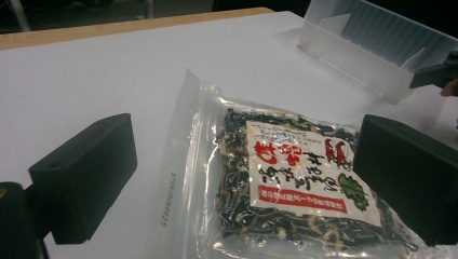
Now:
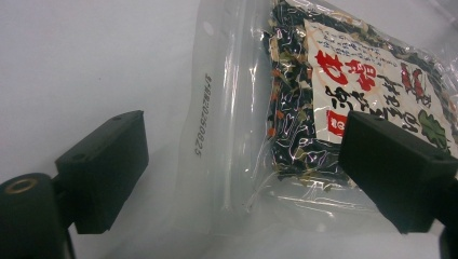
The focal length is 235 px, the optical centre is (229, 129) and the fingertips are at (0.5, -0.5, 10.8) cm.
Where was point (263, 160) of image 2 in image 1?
[214, 225]
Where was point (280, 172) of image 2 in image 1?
[224, 232]
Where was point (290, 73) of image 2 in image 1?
[233, 162]
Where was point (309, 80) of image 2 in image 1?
[246, 165]
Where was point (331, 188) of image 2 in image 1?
[264, 241]
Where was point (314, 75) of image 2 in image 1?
[251, 160]
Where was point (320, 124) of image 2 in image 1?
[253, 195]
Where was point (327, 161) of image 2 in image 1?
[259, 222]
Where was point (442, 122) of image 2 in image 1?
[360, 180]
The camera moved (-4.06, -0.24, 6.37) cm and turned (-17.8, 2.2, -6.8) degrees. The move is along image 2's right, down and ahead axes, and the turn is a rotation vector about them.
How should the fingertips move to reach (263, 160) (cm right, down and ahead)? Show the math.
Match in image 1: (214, 225)
Lens distortion: small
Corrected for the turn = (214, 225) rotated by (17.8, -2.2, 6.8) degrees = (200, 145)
Disparity in x = 200 − 263 = -63 px
Pixels from centre = 200 − 229 = -29 px
Depth = (focal length × move right − pixels from centre × move ahead) ÷ disparity = (235 × (-4.06) − (-29) × 6.37) ÷ (-63) = (-954.1 − (-184.73)) ÷ (-63) = -769.37 ÷ (-63) = 12.2 cm
Right of the camera = (x − centre x) × depth ÷ focal length = (263 − 229) × 12.2 ÷ 235 = 1.8 cm
Down from the camera = (y − centre y) × depth ÷ focal length = (160 − 129) × 12.2 ÷ 235 = 1.6 cm
From the fingertips = (right, down, depth) − fingertips = (1.8, 1.6, 12.2) − (0.5, -0.5, 10.8) = (1.3, 2.1, 1.4) cm
Would closing now pinch that exact spot? no
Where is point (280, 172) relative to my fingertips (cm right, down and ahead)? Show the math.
Match in image 1: (224, 232)
Lens distortion: small
Corrected for the turn = (224, 232) rotated by (17.8, -2.2, 6.8) degrees = (209, 152)
Disparity in x = 209 − 280 = -71 px
Pixels from centre = 209 − 229 = -20 px
Depth = (focal length × move right − pixels from centre × move ahead) ÷ disparity = (235 × (-4.06) − (-20) × 6.37) ÷ (-71) = (-954.1 − (-127.4)) ÷ (-71) = -826.7 ÷ (-71) = 11.6 cm
Right of the camera = (x − centre x) × depth ÷ focal length = (280 − 229) × 11.6 ÷ 235 = 2.5 cm
Down from the camera = (y − centre y) × depth ÷ focal length = (172 − 129) × 11.6 ÷ 235 = 2.1 cm
From the fingertips = (right, down, depth) − fingertips = (2.5, 2.1, 11.6) − (0.5, -0.5, 10.8) = (2.0, 2.6, 0.8) cm
Would closing now pinch that exact spot? no
